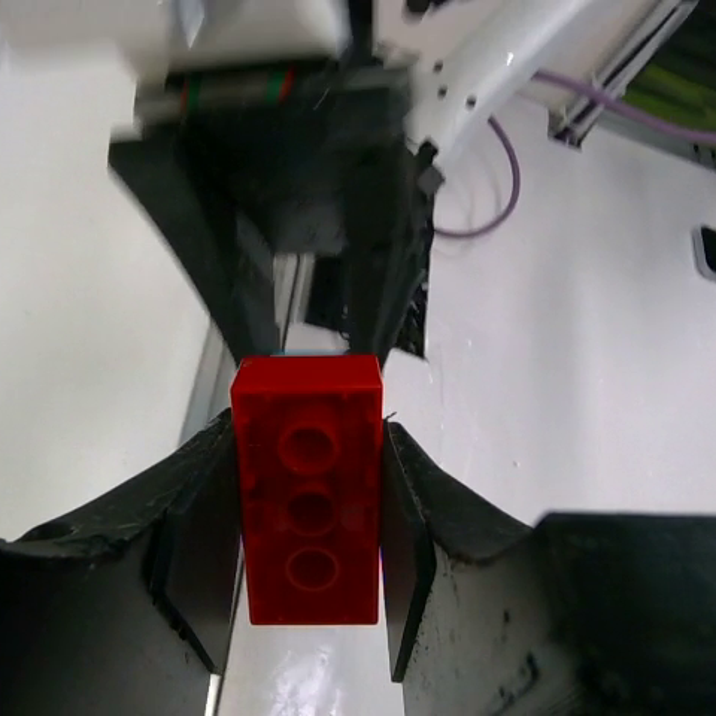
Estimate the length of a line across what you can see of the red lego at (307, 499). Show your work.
Physical span ~ 6.4 cm
Endpoints: (307, 355), (307, 625)
Span in the image = 625 - 355 = 270 px
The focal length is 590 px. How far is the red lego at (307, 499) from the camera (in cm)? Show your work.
Depth = focal length * physical span / span in the image = 590 * 6.4 / 270 = 14.0 cm
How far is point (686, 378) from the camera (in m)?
0.63
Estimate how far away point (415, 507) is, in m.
0.09
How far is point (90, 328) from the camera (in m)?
0.46
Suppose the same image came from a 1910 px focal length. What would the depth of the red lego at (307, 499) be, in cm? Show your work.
Depth = focal length * physical span / span in the image = 1910 * 6.4 / 270 = 45.3 cm
